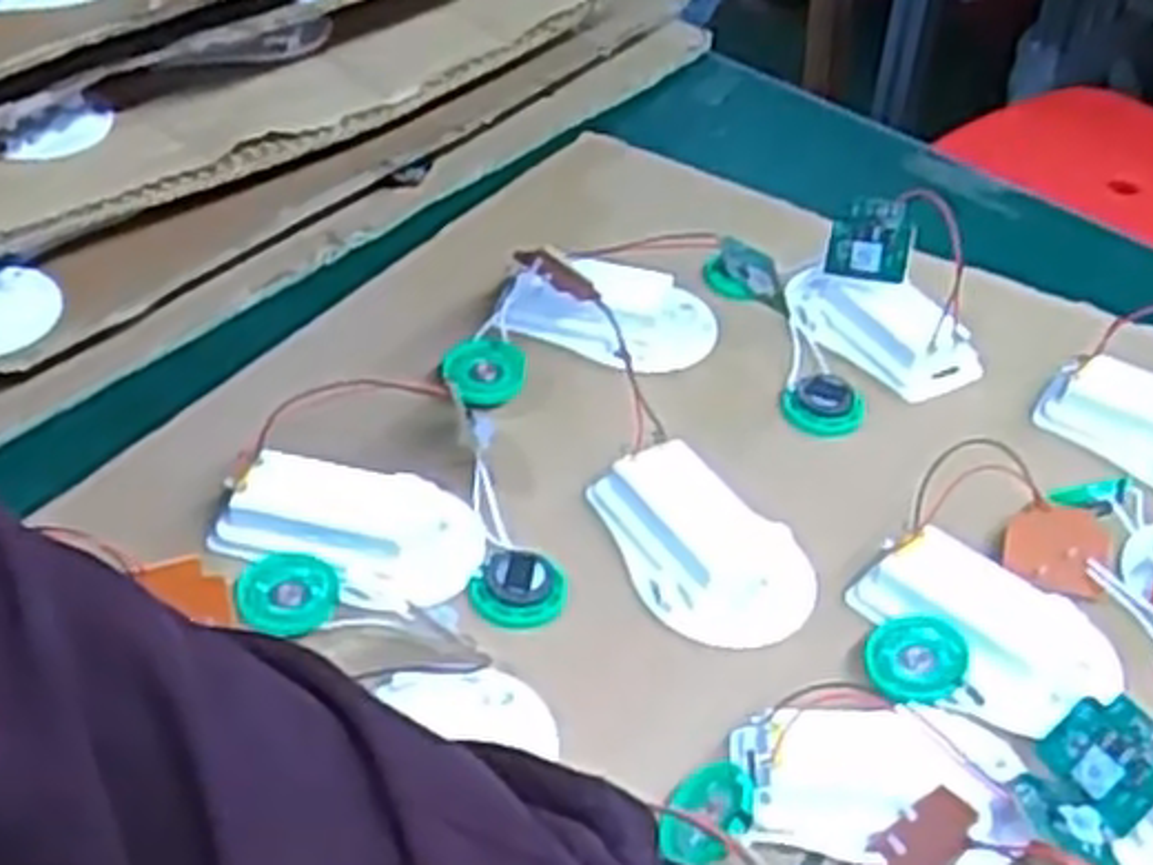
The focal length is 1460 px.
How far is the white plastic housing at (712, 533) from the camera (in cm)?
45.2
